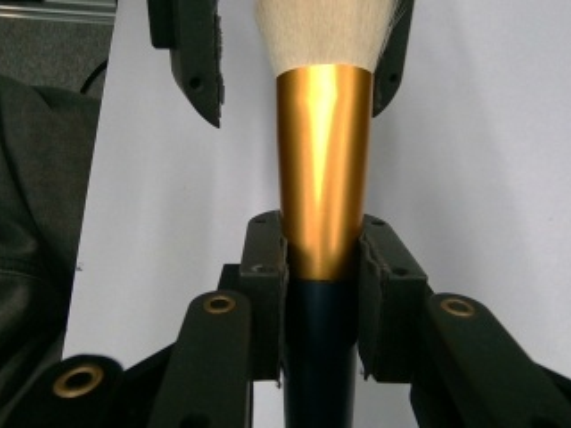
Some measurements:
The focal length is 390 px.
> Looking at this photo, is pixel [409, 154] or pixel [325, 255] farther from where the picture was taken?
pixel [409, 154]
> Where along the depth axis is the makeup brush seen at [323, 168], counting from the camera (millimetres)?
75
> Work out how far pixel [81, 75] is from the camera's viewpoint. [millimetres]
992
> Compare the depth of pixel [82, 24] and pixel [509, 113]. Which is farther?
pixel [82, 24]
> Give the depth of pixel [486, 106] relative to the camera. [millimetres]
236
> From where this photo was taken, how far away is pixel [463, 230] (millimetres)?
200
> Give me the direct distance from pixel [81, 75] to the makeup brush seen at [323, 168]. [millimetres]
1121
